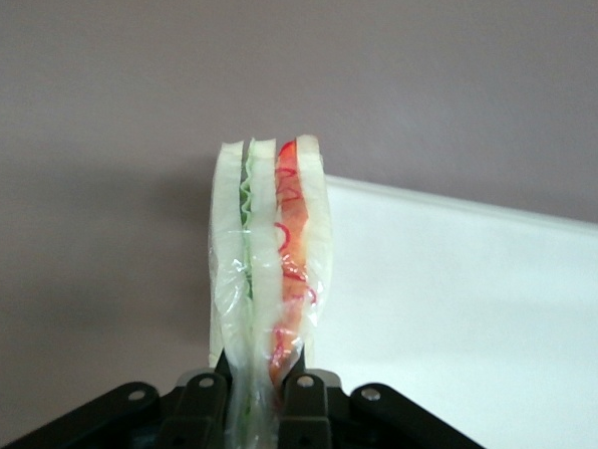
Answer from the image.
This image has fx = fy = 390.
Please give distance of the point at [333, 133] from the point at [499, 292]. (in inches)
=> 7.4in
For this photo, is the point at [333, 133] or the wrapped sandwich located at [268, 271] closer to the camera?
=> The wrapped sandwich located at [268, 271]
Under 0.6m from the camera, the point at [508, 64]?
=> Yes
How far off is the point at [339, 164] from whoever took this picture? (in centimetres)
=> 30.2cm
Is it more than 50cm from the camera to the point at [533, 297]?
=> No
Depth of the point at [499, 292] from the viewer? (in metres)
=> 0.318m
